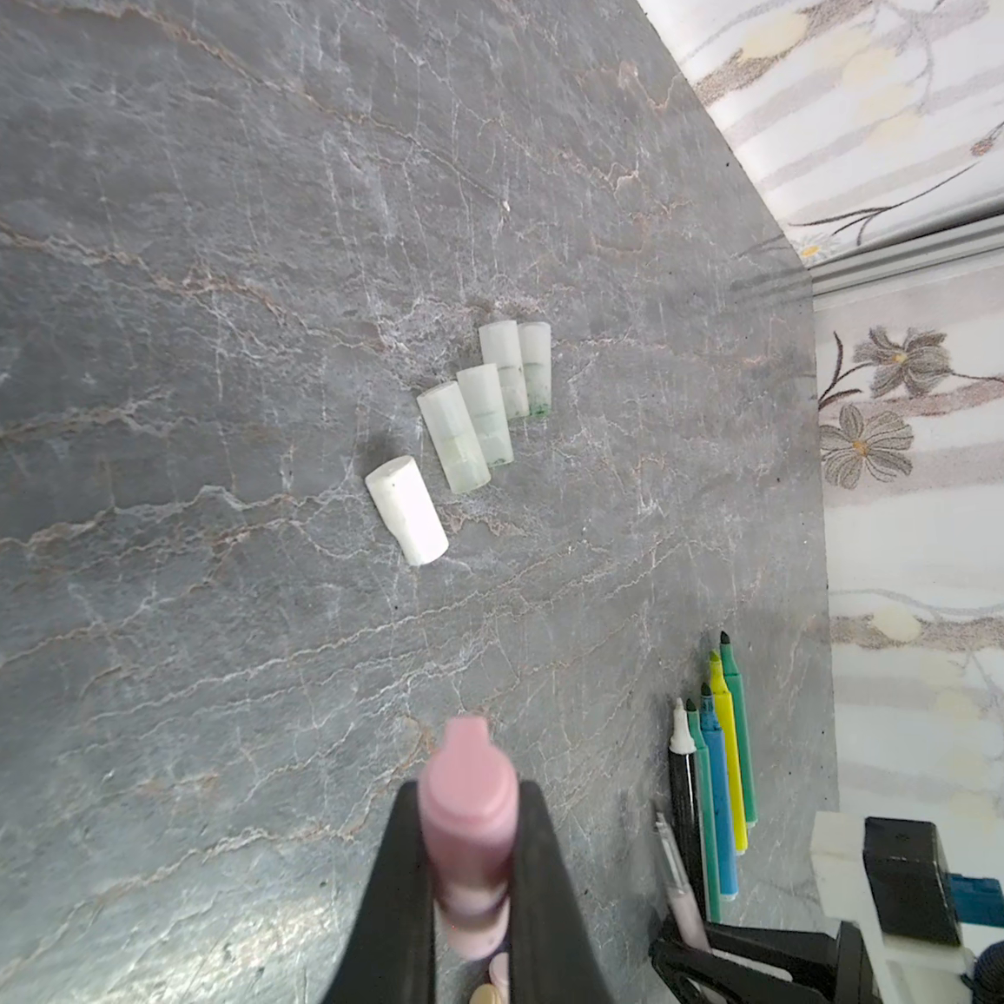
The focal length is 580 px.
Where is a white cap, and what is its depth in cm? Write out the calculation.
Pixel: (399, 492)
Endpoints: (385, 463), (434, 559)
Span in the image = √((434 − 385)² + (559 − 463)²) = 108 px
Actual span ≈ 3.3 cm
Depth = focal length × actual span ÷ span in the image = 580 × 3.3 ÷ 108 = 17.7 cm
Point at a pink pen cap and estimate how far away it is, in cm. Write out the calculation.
Pixel: (468, 781)
Endpoints: (423, 837), (515, 837)
Span in the image = 515 − 423 = 92 px
Actual span ≈ 1.2 cm
Depth = focal length × actual span ÷ span in the image = 580 × 1.2 ÷ 92 = 7.6 cm
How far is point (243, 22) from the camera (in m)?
0.166
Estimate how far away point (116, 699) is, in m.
0.131
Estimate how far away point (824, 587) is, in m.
0.642
